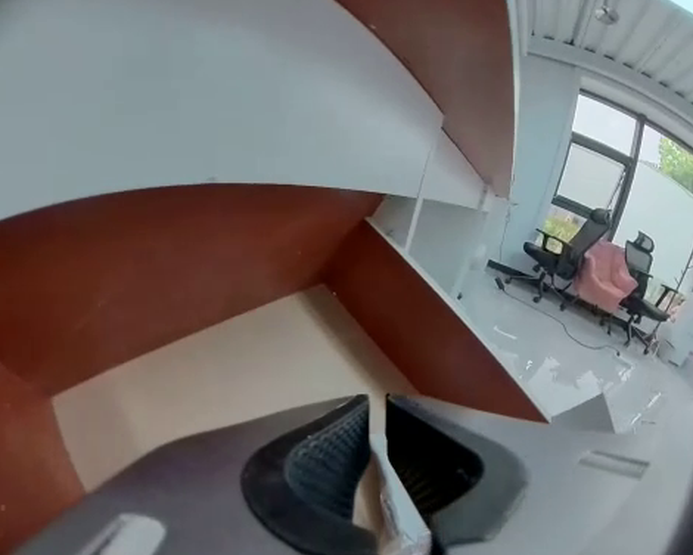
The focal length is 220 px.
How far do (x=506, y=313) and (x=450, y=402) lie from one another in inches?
67.52

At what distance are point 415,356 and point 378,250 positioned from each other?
11.5 centimetres

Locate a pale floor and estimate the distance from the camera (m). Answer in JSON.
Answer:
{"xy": [207, 359], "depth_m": 0.154}

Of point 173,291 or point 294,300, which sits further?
point 294,300

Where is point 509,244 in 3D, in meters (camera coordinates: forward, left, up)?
(2.235, -1.937, 0.425)

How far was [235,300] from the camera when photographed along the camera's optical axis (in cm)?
17.3

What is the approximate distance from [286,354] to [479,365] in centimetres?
17.5

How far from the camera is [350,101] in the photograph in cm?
8.2

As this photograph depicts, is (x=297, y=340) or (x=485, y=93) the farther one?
(x=297, y=340)

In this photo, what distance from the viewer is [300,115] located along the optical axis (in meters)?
0.070

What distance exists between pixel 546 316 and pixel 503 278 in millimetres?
767

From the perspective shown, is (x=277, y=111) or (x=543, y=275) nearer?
(x=277, y=111)

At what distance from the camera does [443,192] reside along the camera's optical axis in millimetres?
267

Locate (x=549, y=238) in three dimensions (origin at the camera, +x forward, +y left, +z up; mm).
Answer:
(1896, -2265, 480)

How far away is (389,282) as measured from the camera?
210mm

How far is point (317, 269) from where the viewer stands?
0.231 metres

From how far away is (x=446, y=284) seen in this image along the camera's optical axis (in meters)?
0.697

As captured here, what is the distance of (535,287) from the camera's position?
78.51 inches
